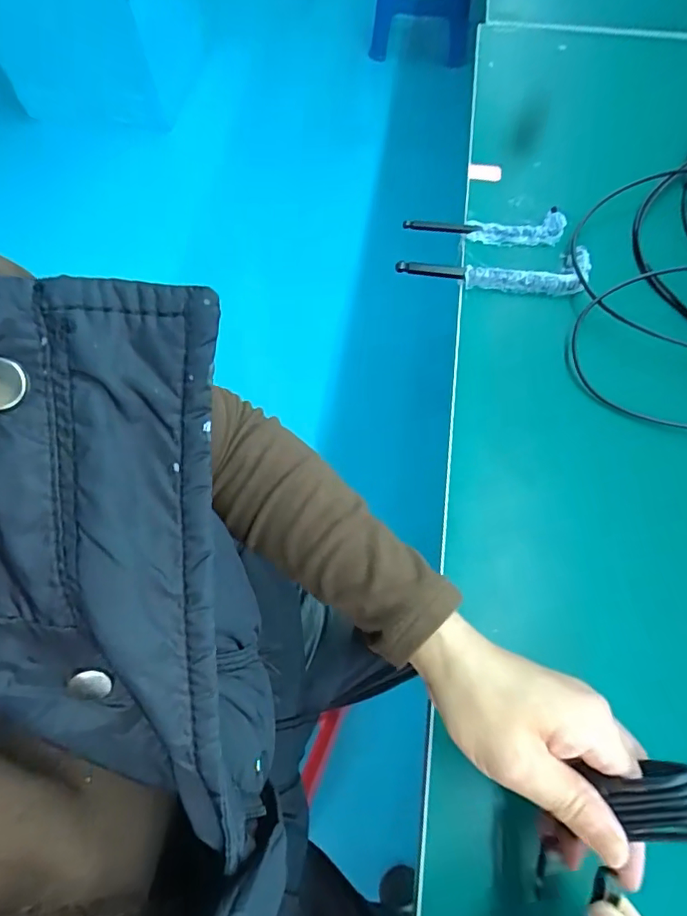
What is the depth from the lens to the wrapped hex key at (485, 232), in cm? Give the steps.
Edges: (406, 230), (564, 215)
Physical size across the view ≈ 16.3 cm
Size in pixels = √((564 − 406)² + (230 − 215)²) = 159 px
Focal length ≈ 500 px
Distance from the camera = focal length × physical size / size in pixels = 500 × 16.3 / 159 = 51.3 cm
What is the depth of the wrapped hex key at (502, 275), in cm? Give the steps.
Edges: (397, 273), (590, 257)
Physical size across the view ≈ 18.7 cm
Size in pixels = √((590 − 397)² + (273 − 257)²) = 194 px
Distance from the camera = focal length × physical size / size in pixels = 500 × 18.7 / 194 = 48.2 cm
